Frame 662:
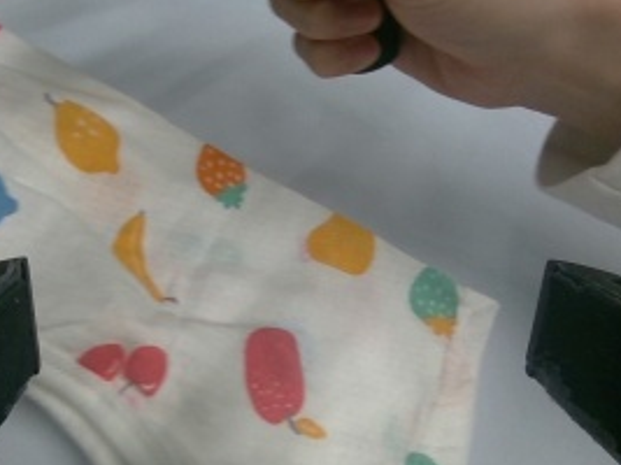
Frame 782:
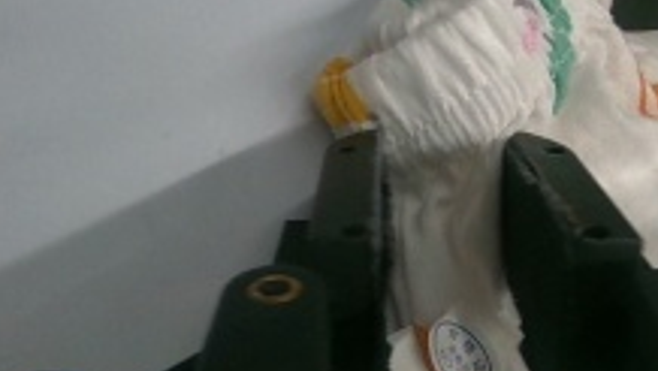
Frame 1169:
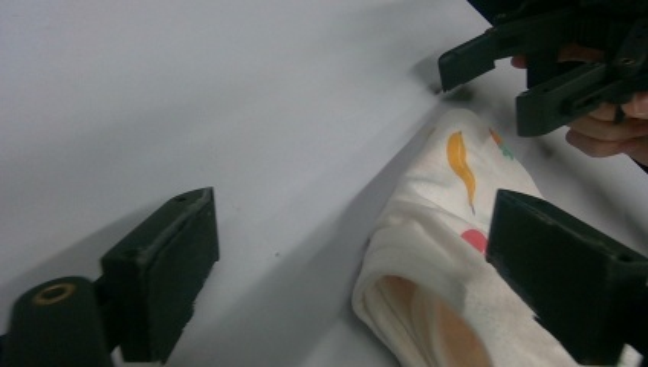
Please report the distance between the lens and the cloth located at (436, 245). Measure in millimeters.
about 110 mm
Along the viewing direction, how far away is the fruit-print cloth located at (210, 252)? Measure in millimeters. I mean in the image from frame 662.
about 207 mm
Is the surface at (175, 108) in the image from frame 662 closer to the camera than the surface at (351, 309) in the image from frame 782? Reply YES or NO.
NO
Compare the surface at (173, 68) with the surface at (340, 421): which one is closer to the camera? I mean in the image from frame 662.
the surface at (340, 421)
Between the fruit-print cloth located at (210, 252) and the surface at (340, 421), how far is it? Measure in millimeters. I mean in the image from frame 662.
about 83 mm
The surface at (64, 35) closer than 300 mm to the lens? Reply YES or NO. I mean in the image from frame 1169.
YES
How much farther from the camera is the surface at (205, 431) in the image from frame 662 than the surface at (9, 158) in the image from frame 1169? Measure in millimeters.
63 mm
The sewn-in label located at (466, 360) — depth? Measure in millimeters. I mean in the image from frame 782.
about 85 mm
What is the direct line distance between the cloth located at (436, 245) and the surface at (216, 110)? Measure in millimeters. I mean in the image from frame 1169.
about 99 mm
